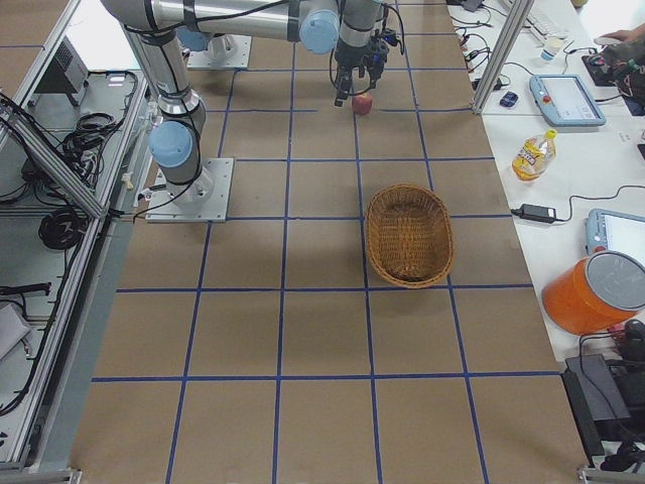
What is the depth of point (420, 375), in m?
0.947
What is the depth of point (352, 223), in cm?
116.9
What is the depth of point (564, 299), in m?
1.012
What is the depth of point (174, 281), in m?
1.078
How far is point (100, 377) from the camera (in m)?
0.946
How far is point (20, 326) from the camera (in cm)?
160.8
